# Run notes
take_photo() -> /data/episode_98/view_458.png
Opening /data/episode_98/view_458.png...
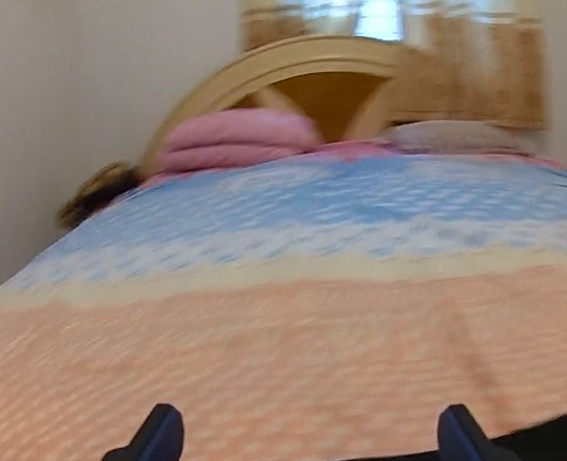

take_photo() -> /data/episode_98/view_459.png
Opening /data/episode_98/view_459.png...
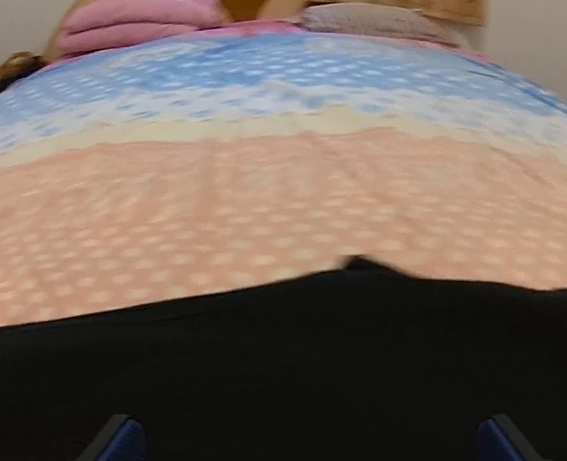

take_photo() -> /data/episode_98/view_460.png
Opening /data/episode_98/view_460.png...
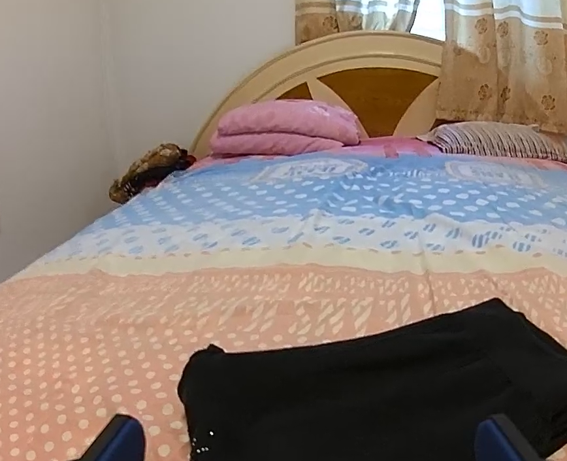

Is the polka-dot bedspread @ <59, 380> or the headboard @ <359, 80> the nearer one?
polka-dot bedspread
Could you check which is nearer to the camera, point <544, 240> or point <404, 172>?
point <544, 240>
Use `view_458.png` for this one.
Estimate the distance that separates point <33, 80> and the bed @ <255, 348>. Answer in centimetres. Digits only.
211
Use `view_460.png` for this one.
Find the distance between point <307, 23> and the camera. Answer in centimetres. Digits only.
182
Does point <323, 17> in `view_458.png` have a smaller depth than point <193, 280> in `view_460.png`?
No.
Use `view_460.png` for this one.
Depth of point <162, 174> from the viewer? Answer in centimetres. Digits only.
185
